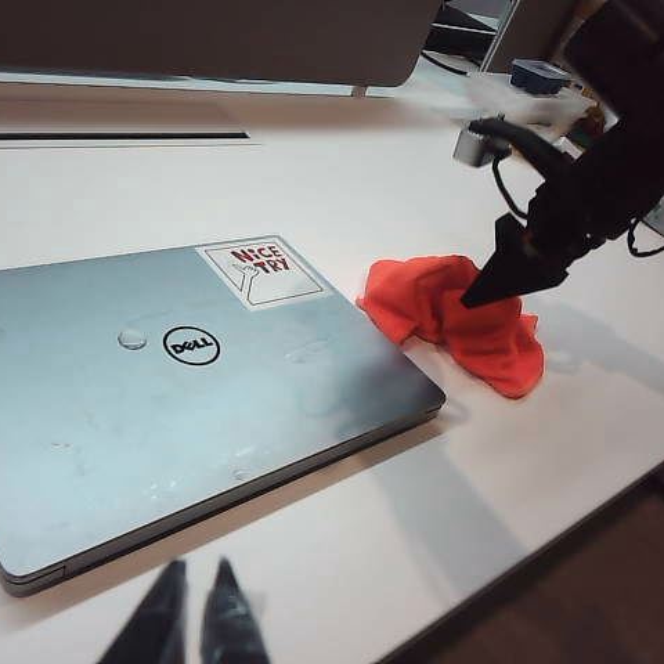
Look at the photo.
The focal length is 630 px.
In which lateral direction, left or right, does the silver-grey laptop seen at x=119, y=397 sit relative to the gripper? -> left
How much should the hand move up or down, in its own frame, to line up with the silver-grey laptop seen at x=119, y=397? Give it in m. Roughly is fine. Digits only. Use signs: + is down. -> 0.14
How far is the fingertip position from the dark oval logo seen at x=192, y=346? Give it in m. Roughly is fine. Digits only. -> 0.35
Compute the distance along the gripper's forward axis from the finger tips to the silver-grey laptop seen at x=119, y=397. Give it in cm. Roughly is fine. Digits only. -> 25
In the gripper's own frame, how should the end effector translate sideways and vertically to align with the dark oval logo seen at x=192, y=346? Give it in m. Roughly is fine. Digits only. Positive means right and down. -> -0.04, 0.14
